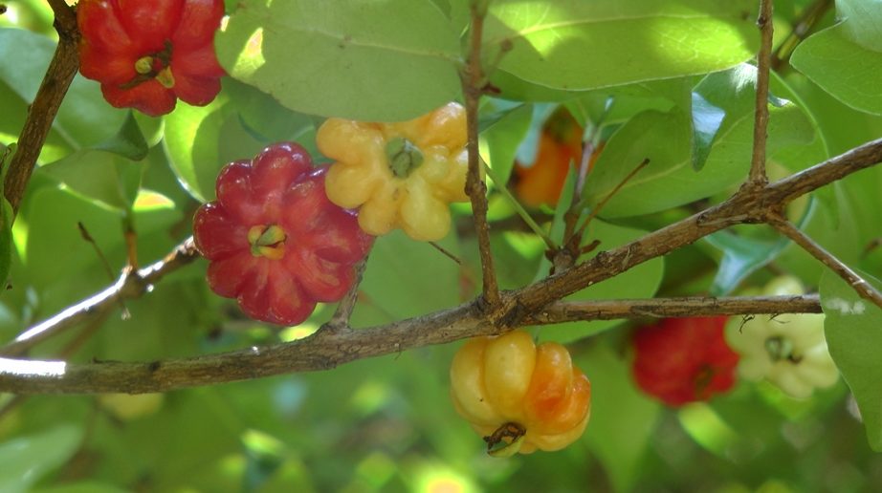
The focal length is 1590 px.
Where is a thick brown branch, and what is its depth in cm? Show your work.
Pixel: (673, 309)
Edges: (524, 320), (820, 303)
Span in pixels = √((820 - 524)² + (320 - 303)²) = 296 px
Actual span ≈ 4.4 cm
Depth = focal length × actual span / span in pixels = 1590 × 4.4 / 296 = 23.6 cm
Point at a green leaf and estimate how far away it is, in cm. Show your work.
Pixel: (677, 147)
Edges: (585, 189), (802, 111)
Span in pixels = √((802 - 585)² + (189 - 111)²) = 231 px
Actual span ≈ 3.8 cm
Depth = focal length × actual span / span in pixels = 1590 × 3.8 / 231 = 26.2 cm
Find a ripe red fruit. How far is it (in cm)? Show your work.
Pixel: (277, 236)
Edges: (241, 161), (312, 310)
Span in pixels = √((312 - 241)² + (310 - 161)²) = 165 px
Actual span ≈ 2.6 cm
Depth = focal length × actual span / span in pixels = 1590 × 2.6 / 165 = 25.1 cm
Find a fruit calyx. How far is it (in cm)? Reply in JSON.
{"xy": [153, 69], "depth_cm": 24.6}
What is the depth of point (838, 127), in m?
0.331
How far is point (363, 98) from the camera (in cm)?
22.9
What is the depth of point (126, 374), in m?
0.243
